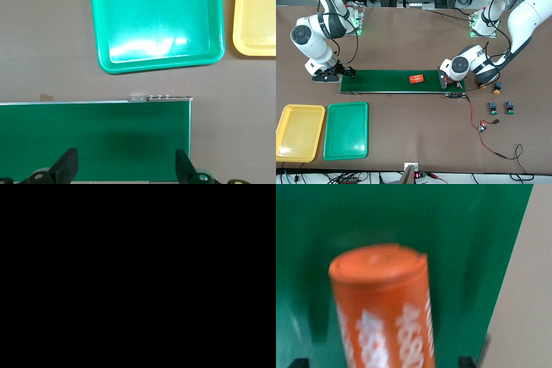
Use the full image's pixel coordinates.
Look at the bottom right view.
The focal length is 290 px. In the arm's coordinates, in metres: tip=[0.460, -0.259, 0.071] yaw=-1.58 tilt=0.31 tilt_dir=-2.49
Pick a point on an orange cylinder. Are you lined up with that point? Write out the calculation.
Orange cylinder: pixel (384, 337)
Going straight down, the gripper lands at: (385, 367)
Gap right in the picture ≈ -0.002 m
Gap up in the picture ≈ 0.040 m
Picture right, in the arm's axes = (cos(yaw), sin(yaw)) = (cos(-1.58), sin(-1.58)) = (-0.009, -1.000)
Picture up, in the arm's axes = (-sin(yaw), cos(yaw)) = (1.000, -0.009)
Move = gap right · picture right + gap up · picture up = -0.002 · (-0.009, -1.000) + 0.040 · (1.000, -0.009) = (0.040, 0.002) m
New position = tip + move = (0.460, -0.259) + (0.040, 0.002) = (0.500, -0.257) m
Length of the move = √(0.040² + 0.002²) = 0.040 m
Lined up (within 0.02 m)? 0.040 ≥ 0.02, so no
